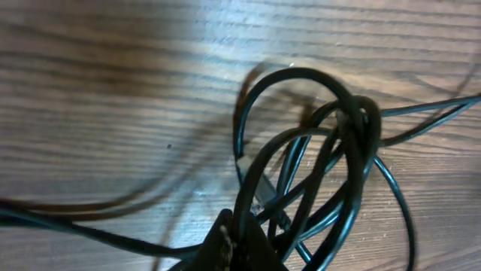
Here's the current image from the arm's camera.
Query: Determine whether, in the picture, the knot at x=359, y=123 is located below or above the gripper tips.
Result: Above
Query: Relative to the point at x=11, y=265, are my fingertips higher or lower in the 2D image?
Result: Higher
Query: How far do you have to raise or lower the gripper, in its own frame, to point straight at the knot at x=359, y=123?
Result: Up 3.0 cm
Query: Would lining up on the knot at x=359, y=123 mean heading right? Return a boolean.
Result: True
